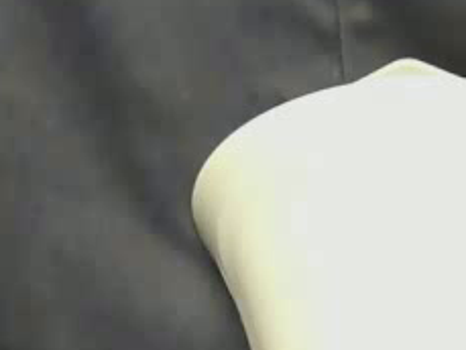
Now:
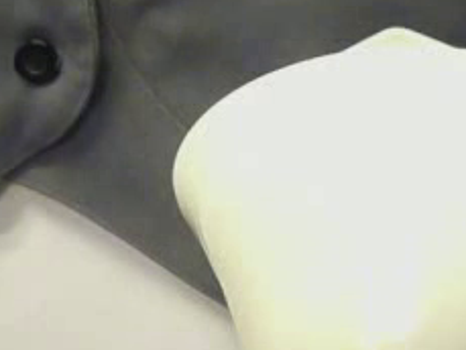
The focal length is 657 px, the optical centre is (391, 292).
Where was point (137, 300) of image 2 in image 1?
out of view
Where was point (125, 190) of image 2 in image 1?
out of view
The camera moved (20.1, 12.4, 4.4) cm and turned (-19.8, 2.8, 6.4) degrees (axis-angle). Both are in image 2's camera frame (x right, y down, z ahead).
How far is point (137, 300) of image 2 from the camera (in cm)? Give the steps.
Match in image 1: out of view, so can't triangulate
Estimated depth ≈ 22.9 cm
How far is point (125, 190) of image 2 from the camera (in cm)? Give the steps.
Match in image 1: out of view, so can't triangulate
Estimated depth ≈ 20.1 cm
